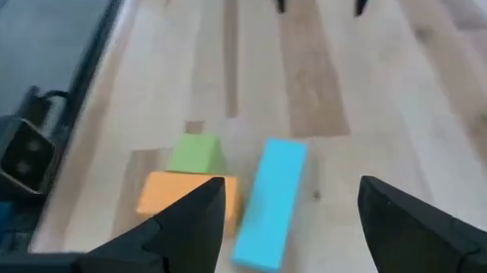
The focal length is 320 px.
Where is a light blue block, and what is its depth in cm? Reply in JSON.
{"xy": [260, 244], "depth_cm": 19.5}
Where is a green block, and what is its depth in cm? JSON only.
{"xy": [196, 155], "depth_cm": 21.9}
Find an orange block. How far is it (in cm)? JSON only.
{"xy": [170, 185], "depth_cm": 20.6}
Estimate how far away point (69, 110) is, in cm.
29.2
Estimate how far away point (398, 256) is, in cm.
8.1
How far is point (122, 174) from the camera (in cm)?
24.8
